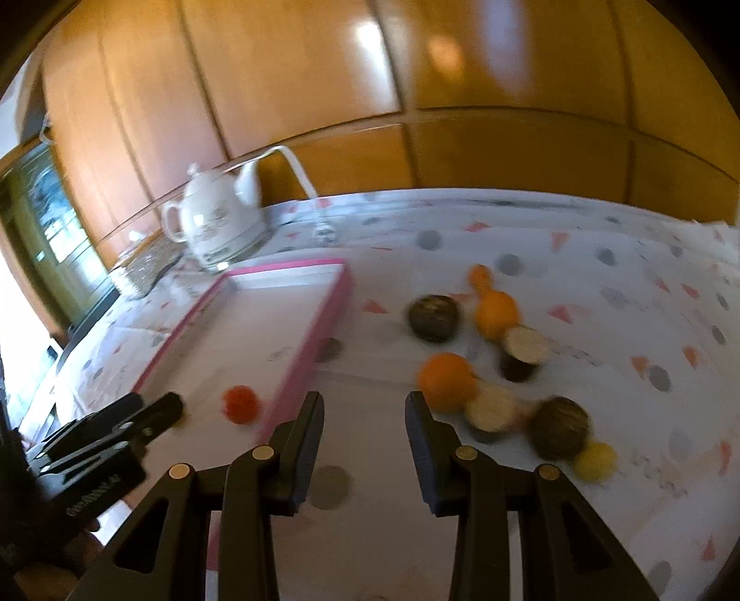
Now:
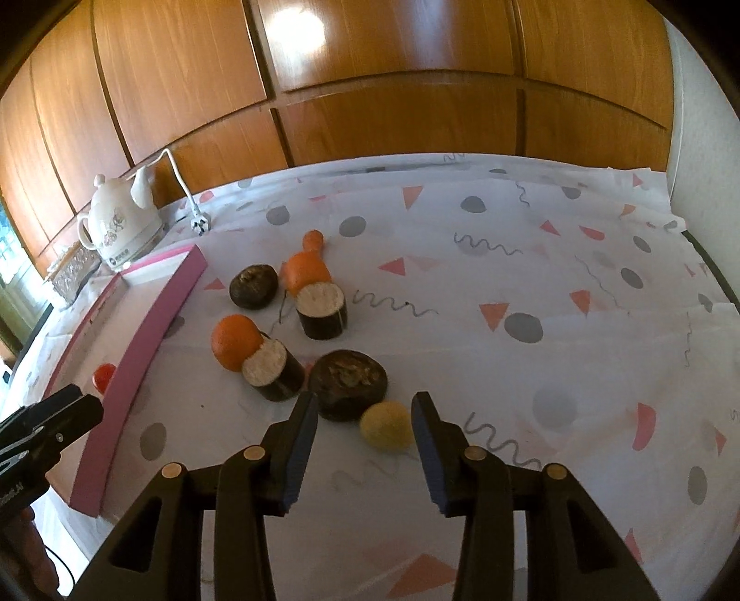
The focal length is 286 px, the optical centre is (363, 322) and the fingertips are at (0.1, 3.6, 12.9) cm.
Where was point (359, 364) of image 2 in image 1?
[575, 411]
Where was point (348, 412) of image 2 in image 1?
[566, 452]
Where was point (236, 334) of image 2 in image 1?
[455, 374]
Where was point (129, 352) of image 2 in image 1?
[292, 378]
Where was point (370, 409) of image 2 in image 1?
[588, 449]
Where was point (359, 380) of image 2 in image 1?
[579, 425]
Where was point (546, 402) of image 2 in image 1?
[675, 441]
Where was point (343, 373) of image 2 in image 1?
[566, 419]
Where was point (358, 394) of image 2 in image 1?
[577, 436]
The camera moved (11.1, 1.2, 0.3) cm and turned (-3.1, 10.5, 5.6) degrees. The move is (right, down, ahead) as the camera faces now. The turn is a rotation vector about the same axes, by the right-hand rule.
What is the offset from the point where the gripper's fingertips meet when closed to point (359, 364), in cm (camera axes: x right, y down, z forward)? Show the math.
Same point in image 1: (575, 411)
Lens distortion: too large to triangulate
Depth by eye ≈ 15.6 cm
Right of the camera = (x - centre x) * depth / focal length = (359 - 363) * 15.6 / 286 = -0.2 cm
Down from the camera = (y - centre y) * depth / focal length = (364 - 322) * 15.6 / 286 = 2.3 cm
From the fingertips = (right, down, depth) - fingertips = (-0.2, 2.3, 15.6) - (0.1, 3.6, 12.9) = (-0.3, -1.3, 2.7) cm
Would the fingertips close on that exact spot? no
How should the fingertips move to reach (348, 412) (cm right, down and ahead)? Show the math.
Same point in image 1: (566, 452)
Lens distortion: too large to triangulate
Depth by eye ≈ 14.6 cm
Right of the camera ≈ -0.8 cm
Down from the camera ≈ 4.8 cm
From the fingertips = (right, down, depth) - fingertips = (-0.8, 4.8, 14.6) - (0.1, 3.6, 12.9) = (-0.9, 1.2, 1.7) cm
Would the fingertips close on that exact spot? maybe
